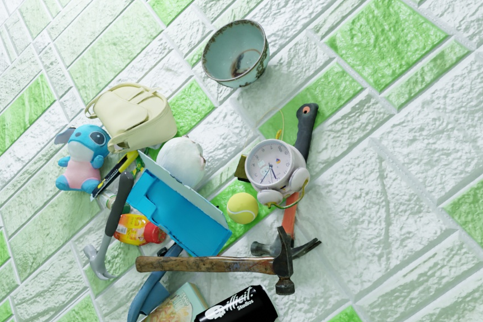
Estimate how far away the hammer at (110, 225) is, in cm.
116.6
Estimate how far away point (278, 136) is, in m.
1.10
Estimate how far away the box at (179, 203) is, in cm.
105.6
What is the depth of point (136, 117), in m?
1.24
